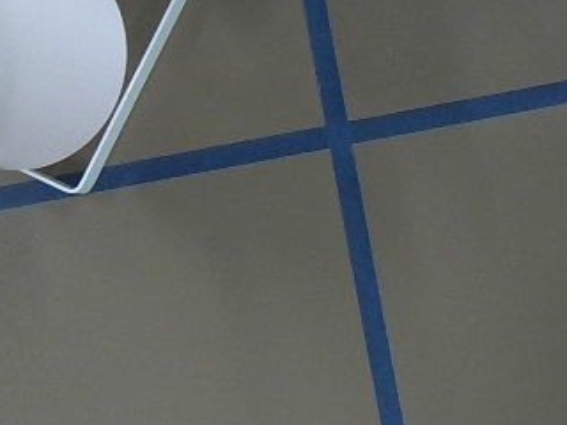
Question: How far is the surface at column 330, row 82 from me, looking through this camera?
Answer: The camera is 14.2 inches from the surface at column 330, row 82.

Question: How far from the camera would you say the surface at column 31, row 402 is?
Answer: The depth is 14.5 inches.

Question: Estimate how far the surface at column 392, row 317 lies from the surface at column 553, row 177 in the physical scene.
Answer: They're about 3.7 inches apart.

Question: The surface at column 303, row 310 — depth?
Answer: The surface at column 303, row 310 sits about 14.2 inches away.

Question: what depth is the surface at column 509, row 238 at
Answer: Somewhere near 14.0 inches.

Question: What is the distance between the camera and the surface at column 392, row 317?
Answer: It's about 14.1 inches away.

